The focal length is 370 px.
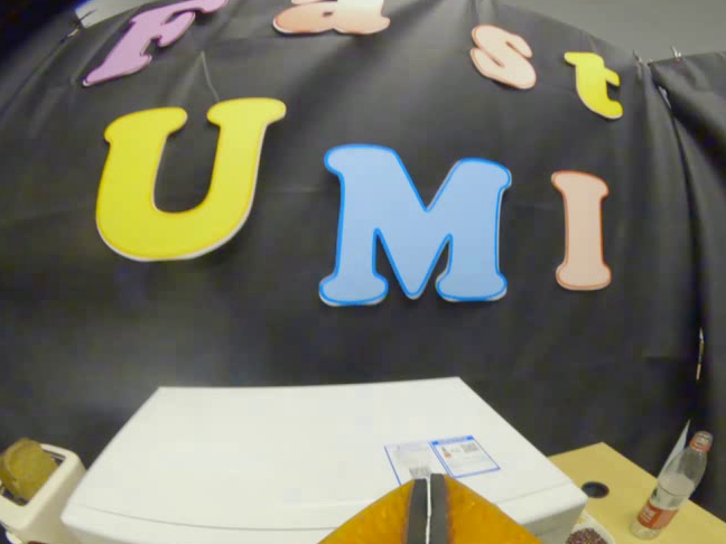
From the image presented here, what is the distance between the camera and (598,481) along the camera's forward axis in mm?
439

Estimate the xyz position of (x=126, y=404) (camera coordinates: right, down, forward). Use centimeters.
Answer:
(-42.5, 23.0, 48.0)

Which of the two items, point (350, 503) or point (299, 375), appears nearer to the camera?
point (350, 503)

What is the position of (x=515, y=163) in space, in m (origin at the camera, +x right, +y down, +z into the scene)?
(0.306, -0.269, 0.674)

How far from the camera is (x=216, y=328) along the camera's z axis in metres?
0.545

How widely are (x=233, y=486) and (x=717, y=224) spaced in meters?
1.150

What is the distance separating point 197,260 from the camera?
21.20 inches

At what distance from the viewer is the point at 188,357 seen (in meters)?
0.526

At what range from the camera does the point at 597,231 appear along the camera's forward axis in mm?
705

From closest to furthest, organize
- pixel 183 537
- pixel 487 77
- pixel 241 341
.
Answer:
pixel 183 537 < pixel 241 341 < pixel 487 77

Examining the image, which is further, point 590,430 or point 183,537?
point 590,430

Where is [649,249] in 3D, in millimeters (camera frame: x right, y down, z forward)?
(730, -101, 714)

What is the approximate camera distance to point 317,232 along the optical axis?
1.946 ft

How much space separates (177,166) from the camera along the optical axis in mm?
546

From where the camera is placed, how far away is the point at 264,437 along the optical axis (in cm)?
29.0

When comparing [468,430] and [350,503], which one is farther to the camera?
[468,430]

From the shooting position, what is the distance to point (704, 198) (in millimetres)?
635

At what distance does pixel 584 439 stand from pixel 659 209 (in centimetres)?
74.0

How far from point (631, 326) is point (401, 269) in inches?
24.64

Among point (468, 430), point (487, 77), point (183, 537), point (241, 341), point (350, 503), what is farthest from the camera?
point (487, 77)

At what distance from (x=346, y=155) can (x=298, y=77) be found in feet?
0.742

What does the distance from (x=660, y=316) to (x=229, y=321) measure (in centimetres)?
99.4

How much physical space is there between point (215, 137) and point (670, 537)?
108.7 cm
